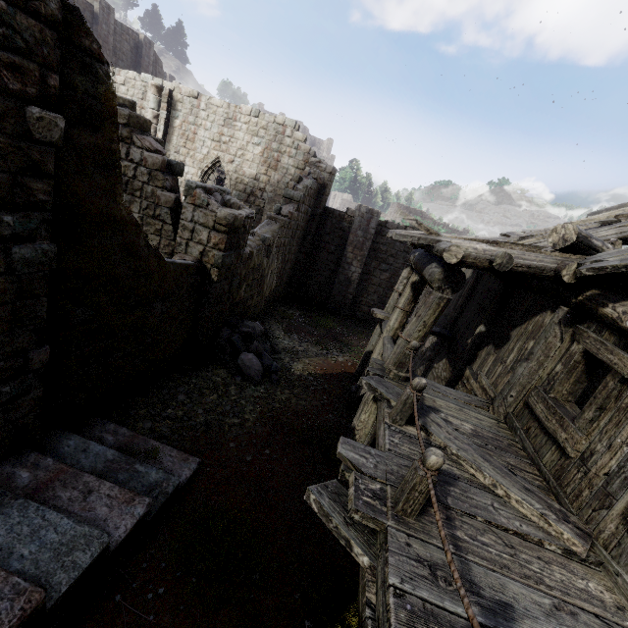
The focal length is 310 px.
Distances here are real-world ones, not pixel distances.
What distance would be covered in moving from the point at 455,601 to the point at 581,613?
1231 mm

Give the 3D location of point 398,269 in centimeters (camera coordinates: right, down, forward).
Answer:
(510, -268, 1886)

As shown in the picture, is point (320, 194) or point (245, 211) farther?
point (320, 194)

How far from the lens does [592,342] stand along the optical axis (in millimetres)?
4605

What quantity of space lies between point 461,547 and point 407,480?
743 millimetres

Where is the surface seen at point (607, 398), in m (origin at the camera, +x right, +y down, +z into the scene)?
(3.76, 1.09, 4.02)

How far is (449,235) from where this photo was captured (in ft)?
23.2

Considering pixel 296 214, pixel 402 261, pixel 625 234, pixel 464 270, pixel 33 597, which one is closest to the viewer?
pixel 33 597

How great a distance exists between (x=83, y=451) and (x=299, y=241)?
1342 centimetres

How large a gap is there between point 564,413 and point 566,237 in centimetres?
282

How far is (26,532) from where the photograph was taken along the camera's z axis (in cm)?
335

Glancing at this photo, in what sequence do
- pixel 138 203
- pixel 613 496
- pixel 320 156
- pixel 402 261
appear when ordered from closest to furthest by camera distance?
1. pixel 613 496
2. pixel 138 203
3. pixel 402 261
4. pixel 320 156

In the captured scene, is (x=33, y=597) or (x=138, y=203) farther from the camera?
(x=138, y=203)

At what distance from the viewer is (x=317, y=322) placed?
1599 centimetres

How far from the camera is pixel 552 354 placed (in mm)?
5398

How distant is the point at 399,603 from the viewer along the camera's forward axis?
7.88 feet

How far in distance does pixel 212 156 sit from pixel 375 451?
18.2 meters

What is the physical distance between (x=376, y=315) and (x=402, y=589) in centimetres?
786

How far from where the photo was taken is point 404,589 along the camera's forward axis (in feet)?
8.23

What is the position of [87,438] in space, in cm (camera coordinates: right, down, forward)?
(-401, 220, 557)

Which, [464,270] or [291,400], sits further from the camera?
[464,270]

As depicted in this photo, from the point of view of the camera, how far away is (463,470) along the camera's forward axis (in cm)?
407

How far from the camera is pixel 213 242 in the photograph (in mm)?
7957
